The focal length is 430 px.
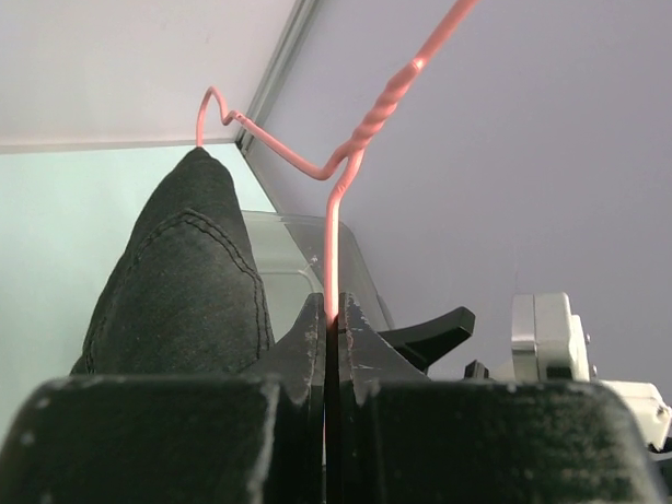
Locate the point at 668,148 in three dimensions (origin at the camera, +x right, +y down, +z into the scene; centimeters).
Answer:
(35.2, -11.0, 44.6)

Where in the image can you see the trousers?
(187, 278)

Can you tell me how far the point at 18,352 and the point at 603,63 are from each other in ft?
2.506

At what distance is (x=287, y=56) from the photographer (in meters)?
0.804

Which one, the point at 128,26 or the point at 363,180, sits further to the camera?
the point at 363,180

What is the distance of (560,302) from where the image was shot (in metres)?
0.194

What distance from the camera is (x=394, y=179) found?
709 millimetres

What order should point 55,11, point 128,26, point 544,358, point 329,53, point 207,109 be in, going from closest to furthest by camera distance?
point 544,358, point 55,11, point 128,26, point 329,53, point 207,109

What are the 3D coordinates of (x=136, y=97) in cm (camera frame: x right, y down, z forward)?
(-34.2, -26.4, 72.9)

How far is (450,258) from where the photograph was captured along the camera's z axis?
0.663 meters

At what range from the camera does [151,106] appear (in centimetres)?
76.3

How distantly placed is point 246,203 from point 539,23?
0.570 meters

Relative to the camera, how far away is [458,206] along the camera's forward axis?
0.636m

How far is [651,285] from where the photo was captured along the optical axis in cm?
48.2

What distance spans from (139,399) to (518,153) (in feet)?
1.967

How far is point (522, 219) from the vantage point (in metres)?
0.571

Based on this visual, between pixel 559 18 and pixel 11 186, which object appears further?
pixel 11 186

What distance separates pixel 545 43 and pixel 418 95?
186mm
